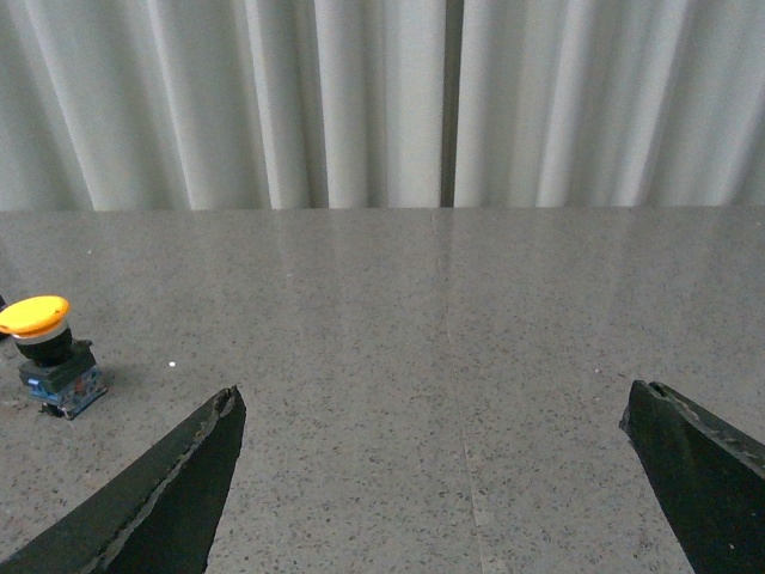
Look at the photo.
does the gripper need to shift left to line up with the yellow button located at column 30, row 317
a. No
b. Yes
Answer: b
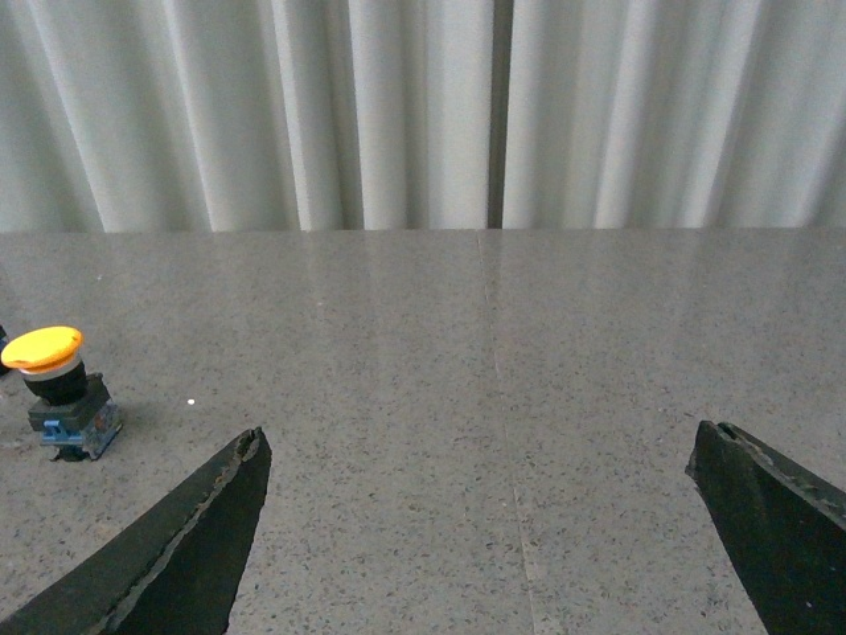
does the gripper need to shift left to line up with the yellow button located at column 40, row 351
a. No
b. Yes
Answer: b
